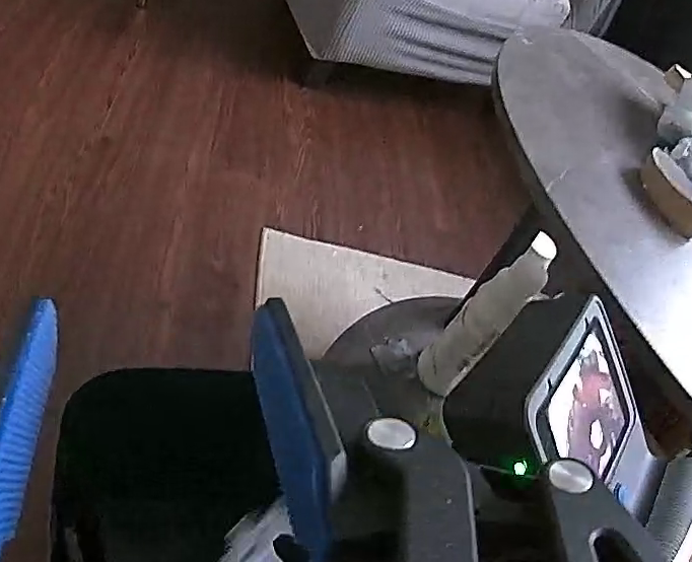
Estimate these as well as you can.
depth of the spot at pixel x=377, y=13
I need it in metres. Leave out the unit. 1.086
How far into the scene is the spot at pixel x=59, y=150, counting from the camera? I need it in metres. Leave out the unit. 0.881
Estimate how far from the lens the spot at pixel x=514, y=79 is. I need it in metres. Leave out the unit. 0.395
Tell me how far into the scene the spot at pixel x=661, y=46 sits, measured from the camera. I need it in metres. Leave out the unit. 1.636
